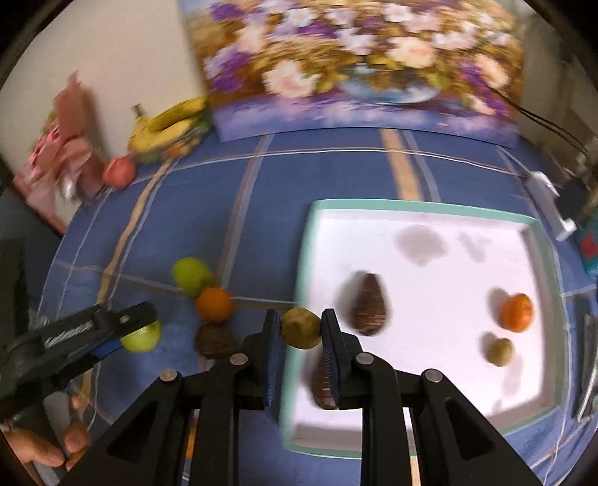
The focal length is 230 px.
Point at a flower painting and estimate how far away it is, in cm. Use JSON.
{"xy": [358, 63], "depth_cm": 24.7}
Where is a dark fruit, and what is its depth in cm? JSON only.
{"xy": [216, 340], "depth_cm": 18.4}
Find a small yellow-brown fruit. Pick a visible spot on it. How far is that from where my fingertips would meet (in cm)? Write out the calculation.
Where the fingertips would meet: pixel (300, 320), depth ~ 12.9 cm
Small yellow-brown fruit: pixel (301, 328), depth ~ 11.5 cm
Forward = object depth - fingertip depth = 11.5 - 12.9 = -1.4 cm
Right of the fingertips ~ 0.1 cm
Down from the fingertips ~ 0.0 cm
Distance = sqrt(forward**2 + right**2 + down**2) = sqrt((-1.4)**2 + 0.1**2 + 0.0**2) = 1.4 cm
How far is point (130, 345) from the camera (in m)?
0.15
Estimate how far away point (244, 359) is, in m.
0.07
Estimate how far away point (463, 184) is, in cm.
24.0
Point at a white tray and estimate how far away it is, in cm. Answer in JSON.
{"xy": [418, 204], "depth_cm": 21.0}
